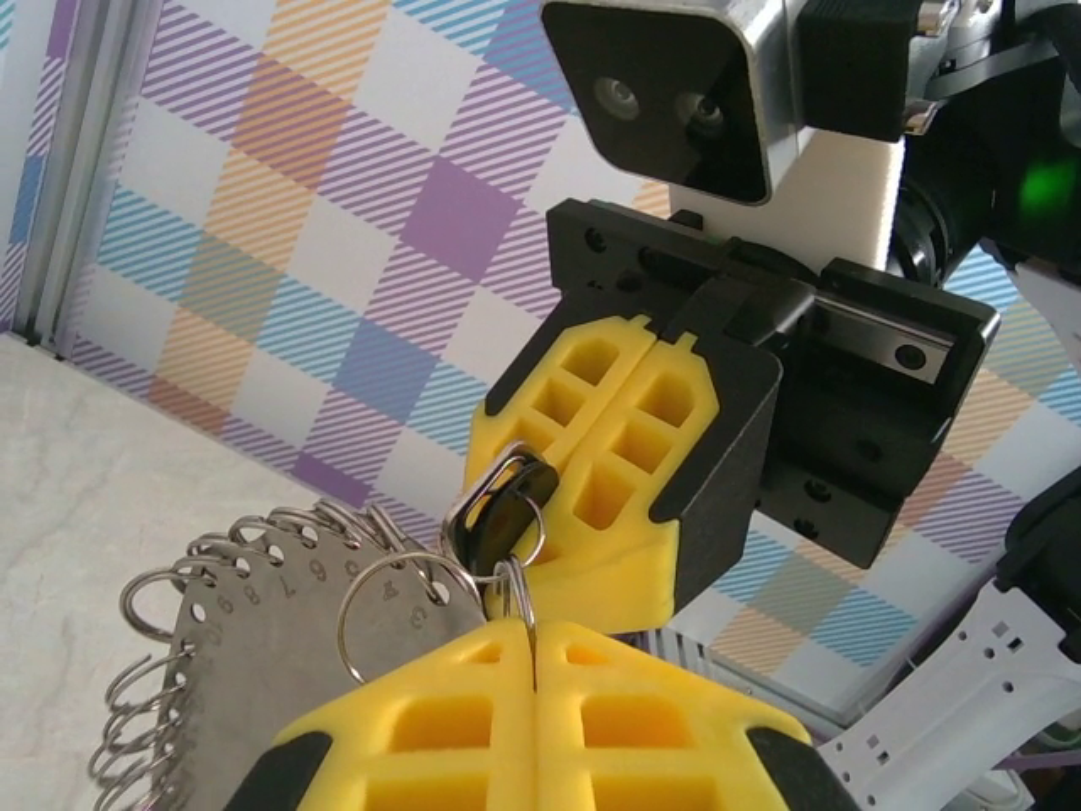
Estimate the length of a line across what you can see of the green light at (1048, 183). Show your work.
Physical size ~ 1.4 cm
Edge pixels: (1048, 164), (1048, 215)
Apparent size = 215 - 164 = 51 px
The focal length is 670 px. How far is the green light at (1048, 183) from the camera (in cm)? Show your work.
Depth = focal length * physical size / apparent size = 670 * 1.4 / 51 = 18.4 cm
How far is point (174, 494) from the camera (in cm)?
57.3
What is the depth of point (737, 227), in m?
0.157
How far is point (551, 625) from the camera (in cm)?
8.7
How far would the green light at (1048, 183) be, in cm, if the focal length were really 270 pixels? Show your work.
Depth = focal length * physical size / apparent size = 270 * 1.4 / 51 = 7.4 cm
